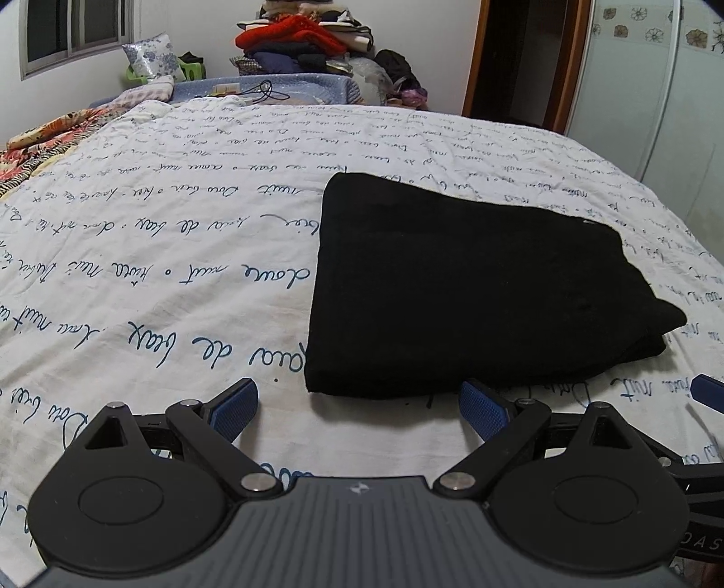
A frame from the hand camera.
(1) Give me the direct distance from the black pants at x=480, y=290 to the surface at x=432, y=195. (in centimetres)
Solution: 13 cm
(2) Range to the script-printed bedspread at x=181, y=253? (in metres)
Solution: 0.24 m
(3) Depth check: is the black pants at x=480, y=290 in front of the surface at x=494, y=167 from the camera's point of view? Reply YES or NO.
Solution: YES
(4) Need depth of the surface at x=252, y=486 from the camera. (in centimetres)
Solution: 6 cm
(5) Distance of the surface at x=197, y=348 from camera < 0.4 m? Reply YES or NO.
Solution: YES
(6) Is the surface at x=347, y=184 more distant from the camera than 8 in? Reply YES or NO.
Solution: YES
